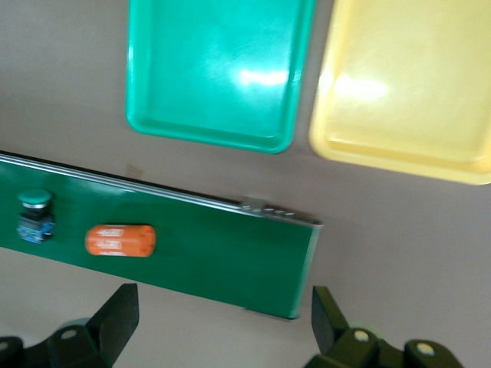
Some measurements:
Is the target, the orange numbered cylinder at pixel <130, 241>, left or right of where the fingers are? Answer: Left.
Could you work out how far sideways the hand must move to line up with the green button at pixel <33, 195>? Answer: 30.5 centimeters to the left.
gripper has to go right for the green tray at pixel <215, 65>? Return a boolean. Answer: False
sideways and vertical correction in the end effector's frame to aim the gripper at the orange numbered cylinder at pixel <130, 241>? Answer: 15.2 centimeters to the left, 4.9 centimeters down.
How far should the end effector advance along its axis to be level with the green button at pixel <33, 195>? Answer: About 28.0 centimeters.
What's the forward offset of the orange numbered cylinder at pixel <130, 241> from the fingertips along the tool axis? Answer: About 25.2 centimeters.
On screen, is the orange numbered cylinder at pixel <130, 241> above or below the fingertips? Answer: Above.
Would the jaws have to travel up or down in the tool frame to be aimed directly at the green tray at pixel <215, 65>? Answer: Up.
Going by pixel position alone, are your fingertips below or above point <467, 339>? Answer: Above.
